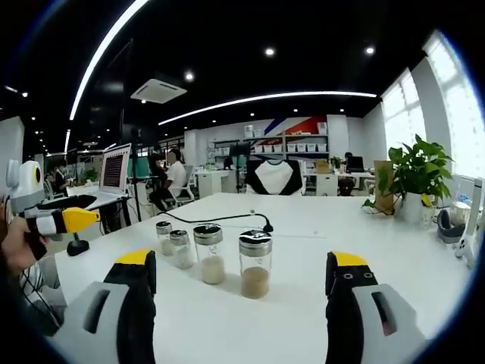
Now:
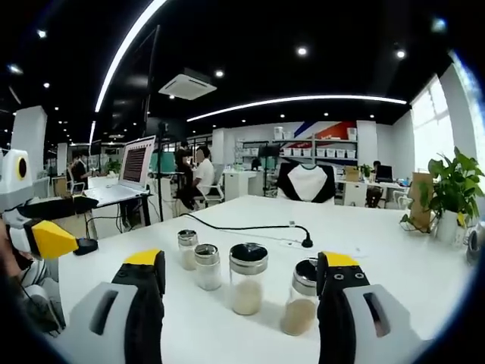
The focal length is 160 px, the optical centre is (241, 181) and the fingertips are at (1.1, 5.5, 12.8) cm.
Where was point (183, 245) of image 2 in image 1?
[161, 234]
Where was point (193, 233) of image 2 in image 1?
[168, 223]
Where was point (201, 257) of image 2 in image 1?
[174, 239]
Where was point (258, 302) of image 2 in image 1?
[224, 274]
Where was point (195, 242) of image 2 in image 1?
[170, 230]
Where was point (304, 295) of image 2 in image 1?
[258, 264]
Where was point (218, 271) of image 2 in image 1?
[191, 252]
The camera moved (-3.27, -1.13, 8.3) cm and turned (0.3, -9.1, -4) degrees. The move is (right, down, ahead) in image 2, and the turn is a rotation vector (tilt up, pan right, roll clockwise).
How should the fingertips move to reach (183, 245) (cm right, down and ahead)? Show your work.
In image 1: (161, 234)
Lens distortion: noticeable, but triangulation still works here
Without the rotation = (161, 234) rotated by (-0.3, 9.1, 4) degrees = (187, 227)
Disparity in y = 227 - 245 = -18 px
Pixels from centre = 227 - 181 = 46 px
Depth = (focal length × move down - pixels from centre × move ahead) / disparity = (160 × (-1.13) - 46 × 8.3) / (-18) = (-180.8 - 381.8) / (-18) = -562.6 / (-18) = 31.3 cm
Right of the camera ≈ -12.5 cm
Down from the camera ≈ 13.9 cm
Offset = (right, down, depth) - fingertips = (-12.5, 13.9, 31.3) - (1.1, 5.5, 12.8) = (-13.6, 8.4, 18.5) cm
If I closed now, would that point be between the fingertips? no
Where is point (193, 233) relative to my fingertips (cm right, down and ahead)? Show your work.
In image 1: (168, 223)
Lens distortion: too large to triangulate
Depth by eye ≈ 32.7 cm
Right of the camera ≈ -10.4 cm
Down from the camera ≈ 11.3 cm
Offset = (right, down, depth) - fingertips = (-10.4, 11.3, 32.7) - (1.1, 5.5, 12.8) = (-11.5, 5.8, 19.9) cm
If I closed now, would that point be between the fingertips? no
